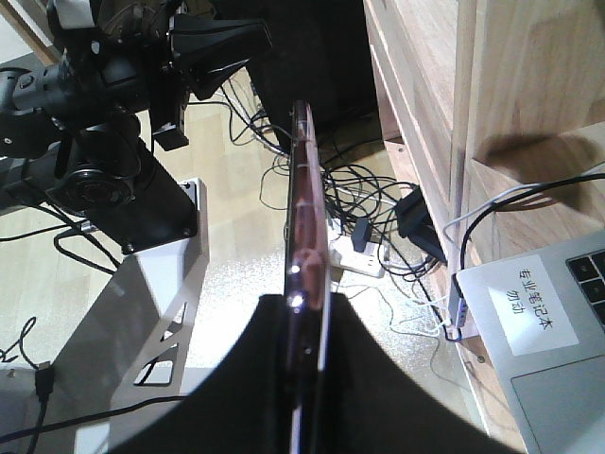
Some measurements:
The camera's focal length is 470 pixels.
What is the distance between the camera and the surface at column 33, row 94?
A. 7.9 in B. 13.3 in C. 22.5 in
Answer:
B
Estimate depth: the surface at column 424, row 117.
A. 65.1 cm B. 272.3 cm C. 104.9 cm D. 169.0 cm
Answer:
A
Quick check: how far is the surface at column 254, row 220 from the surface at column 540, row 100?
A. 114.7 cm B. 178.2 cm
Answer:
A
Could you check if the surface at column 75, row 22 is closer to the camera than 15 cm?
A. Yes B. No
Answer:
B
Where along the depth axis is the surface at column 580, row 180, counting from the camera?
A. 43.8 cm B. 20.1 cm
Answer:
A
